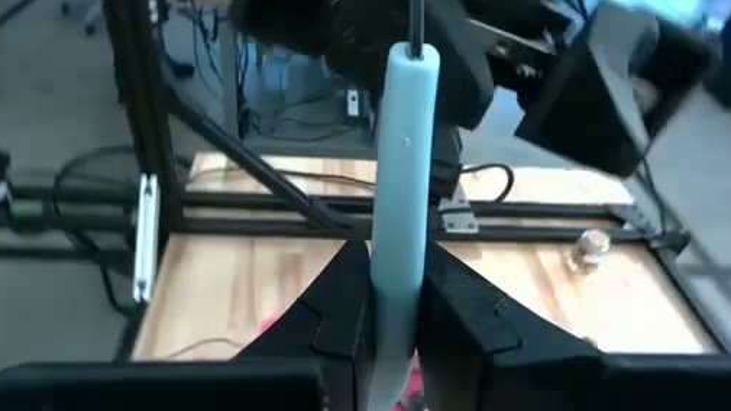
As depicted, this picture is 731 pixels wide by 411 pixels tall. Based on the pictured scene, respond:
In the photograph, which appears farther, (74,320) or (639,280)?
(74,320)

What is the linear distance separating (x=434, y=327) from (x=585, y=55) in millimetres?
128

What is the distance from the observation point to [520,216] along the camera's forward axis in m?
0.763

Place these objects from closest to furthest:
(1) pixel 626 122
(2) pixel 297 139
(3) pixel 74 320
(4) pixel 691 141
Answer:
(1) pixel 626 122, (3) pixel 74 320, (2) pixel 297 139, (4) pixel 691 141

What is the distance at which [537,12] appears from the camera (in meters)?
0.189

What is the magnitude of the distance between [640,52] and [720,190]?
8.985 feet

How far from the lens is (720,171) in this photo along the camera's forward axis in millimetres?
2502

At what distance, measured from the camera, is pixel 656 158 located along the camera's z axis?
2519 mm

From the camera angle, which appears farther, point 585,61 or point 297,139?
point 297,139

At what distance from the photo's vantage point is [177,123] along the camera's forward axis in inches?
30.68

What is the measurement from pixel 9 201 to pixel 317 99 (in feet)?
5.793

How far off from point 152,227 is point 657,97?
0.558 metres

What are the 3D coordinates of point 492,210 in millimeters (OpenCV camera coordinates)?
(202, 7, 755)

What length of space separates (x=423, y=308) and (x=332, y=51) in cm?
11.3

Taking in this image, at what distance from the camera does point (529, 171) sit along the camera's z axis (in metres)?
0.872

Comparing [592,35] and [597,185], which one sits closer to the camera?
[592,35]

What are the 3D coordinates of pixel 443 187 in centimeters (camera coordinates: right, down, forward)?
(10.2, -2.4, 62.3)

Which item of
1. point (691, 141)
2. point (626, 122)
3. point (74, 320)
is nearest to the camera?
point (626, 122)

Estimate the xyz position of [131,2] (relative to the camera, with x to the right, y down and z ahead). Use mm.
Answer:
(-226, -196, 436)

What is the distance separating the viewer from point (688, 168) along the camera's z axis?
248.2cm

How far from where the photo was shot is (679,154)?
2585mm

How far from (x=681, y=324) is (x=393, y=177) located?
726 mm

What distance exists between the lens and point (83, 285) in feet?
5.051
